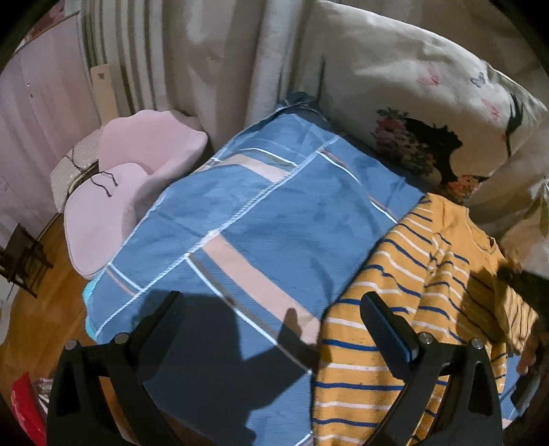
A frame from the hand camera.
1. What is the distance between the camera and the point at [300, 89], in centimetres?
The depth is 37.8 centimetres.
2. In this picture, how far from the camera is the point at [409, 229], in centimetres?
24.2 centimetres or so.
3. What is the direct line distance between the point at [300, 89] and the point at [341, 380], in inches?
About 19.6 inches.
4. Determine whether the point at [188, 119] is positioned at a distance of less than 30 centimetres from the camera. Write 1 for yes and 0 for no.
0
